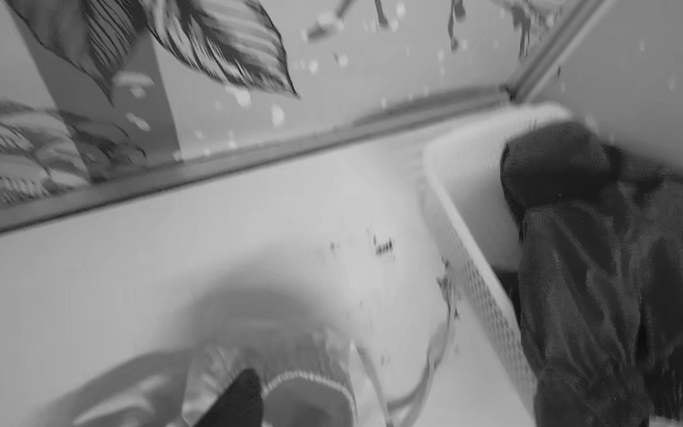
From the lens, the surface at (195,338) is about three hundred ninety-seven millimetres away.
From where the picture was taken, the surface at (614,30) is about five hundred three millimetres away.
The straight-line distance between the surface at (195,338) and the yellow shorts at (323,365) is one hundred forty-nine millimetres.
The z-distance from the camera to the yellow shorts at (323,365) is three hundred eight millimetres.
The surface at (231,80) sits four hundred twenty-three millimetres from the camera.
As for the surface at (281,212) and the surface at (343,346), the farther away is the surface at (281,212).
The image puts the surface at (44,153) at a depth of four hundred five millimetres.
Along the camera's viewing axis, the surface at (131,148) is four hundred forty-three millimetres out.
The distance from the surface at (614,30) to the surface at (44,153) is seven hundred thirteen millimetres.
